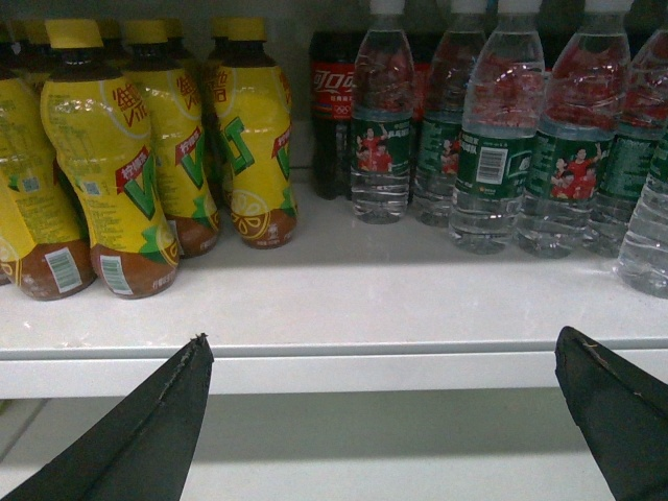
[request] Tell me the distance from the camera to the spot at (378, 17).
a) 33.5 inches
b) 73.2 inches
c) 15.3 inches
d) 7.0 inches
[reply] c
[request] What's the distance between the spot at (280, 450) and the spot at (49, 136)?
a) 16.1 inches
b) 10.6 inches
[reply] a
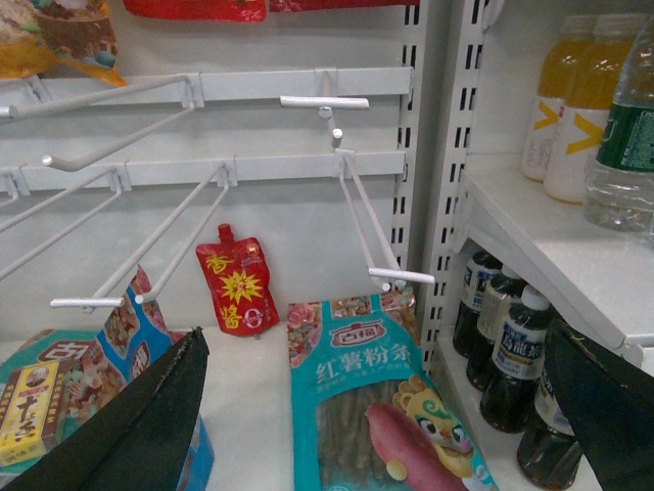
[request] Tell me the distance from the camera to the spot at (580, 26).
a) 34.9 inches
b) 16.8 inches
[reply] b
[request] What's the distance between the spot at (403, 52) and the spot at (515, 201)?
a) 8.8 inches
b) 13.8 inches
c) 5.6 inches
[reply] a
